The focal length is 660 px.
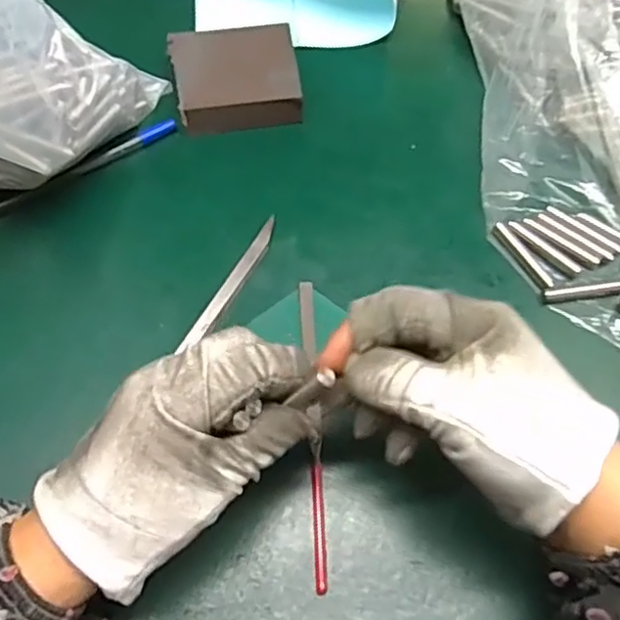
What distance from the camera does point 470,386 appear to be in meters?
0.231

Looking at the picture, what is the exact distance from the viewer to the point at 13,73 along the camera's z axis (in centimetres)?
32.2

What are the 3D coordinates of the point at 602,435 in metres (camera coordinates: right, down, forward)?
(0.101, 0.043, 0.228)

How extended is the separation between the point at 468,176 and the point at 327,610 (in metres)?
0.256

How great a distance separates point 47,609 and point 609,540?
0.201 metres

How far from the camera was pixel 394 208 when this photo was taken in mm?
400

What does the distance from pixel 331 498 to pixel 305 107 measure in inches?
9.91

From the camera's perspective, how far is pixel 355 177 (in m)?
0.412

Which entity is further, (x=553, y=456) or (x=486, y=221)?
(x=486, y=221)

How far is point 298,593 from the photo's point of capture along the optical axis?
1.002ft

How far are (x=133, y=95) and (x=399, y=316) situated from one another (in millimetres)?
267

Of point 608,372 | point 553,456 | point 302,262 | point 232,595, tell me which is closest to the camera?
point 553,456

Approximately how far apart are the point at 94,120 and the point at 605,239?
30.5cm

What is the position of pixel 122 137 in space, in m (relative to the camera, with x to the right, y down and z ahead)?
(-0.120, -0.111, 0.422)

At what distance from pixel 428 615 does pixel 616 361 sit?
16.3 cm

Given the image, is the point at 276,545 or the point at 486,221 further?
the point at 486,221

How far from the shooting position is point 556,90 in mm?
417

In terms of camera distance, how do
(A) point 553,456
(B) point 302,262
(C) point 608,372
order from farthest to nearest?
1. (B) point 302,262
2. (C) point 608,372
3. (A) point 553,456

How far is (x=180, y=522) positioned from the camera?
256 mm

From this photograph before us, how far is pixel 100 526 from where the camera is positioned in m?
0.249

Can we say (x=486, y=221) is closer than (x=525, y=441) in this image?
No

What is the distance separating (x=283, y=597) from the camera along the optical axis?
0.305 meters

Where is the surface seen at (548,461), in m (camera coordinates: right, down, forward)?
(0.081, 0.051, 0.224)
